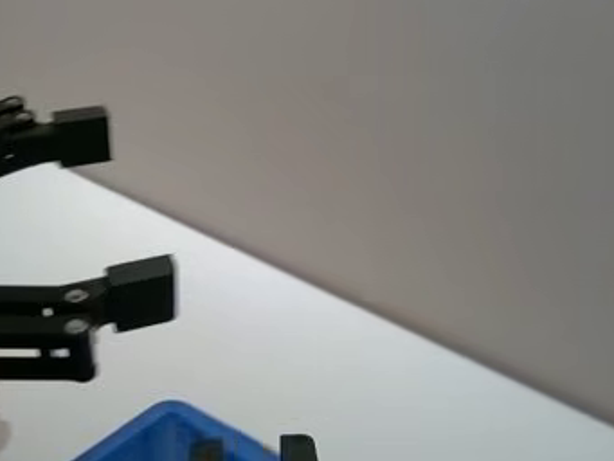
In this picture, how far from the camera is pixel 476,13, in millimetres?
It's 478 millimetres away.
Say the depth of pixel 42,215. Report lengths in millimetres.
It's roughly 692 millimetres from the lens.
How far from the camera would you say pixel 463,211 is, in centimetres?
The depth is 52.9 centimetres.
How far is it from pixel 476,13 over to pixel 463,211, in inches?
That's roughly 5.3 inches.
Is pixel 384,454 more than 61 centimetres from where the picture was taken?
no
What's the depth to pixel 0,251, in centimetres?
The depth is 62.4 centimetres.
